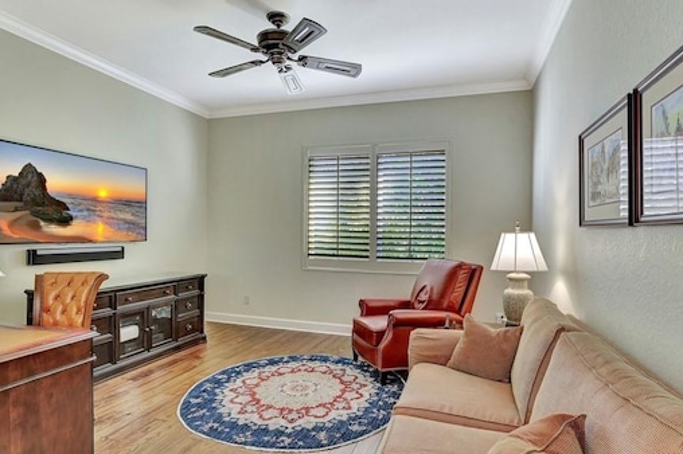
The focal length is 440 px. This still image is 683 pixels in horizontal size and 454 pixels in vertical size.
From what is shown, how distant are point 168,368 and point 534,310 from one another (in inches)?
124

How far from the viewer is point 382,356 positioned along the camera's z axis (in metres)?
3.35

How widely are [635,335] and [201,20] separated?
342 cm

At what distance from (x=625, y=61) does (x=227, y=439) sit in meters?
2.85

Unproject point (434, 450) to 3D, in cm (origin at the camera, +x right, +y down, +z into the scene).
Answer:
(35, 84, 161)

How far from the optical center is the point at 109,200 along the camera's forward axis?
4.30 m

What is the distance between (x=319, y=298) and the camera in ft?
17.2

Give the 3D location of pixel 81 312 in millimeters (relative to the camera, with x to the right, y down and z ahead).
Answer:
(-1552, 512, 2642)

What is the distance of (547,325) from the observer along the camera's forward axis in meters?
1.95

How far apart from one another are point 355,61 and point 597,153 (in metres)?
2.54

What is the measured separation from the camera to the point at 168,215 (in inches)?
203

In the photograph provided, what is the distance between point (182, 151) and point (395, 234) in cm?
278

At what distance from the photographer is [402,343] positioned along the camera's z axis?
3.33m

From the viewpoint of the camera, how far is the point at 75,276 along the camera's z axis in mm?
2782

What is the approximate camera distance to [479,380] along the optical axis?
228 centimetres

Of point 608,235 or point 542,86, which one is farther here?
point 542,86

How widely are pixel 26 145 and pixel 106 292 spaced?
1314 mm

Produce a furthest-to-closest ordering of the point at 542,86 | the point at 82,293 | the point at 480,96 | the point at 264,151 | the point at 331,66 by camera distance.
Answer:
the point at 264,151
the point at 480,96
the point at 542,86
the point at 331,66
the point at 82,293

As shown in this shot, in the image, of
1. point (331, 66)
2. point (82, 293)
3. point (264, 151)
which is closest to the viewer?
point (82, 293)

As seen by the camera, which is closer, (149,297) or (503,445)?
(503,445)

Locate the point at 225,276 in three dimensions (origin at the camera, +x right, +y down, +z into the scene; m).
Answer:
(-1.51, 0.64, 5.73)

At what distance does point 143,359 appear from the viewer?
3996mm
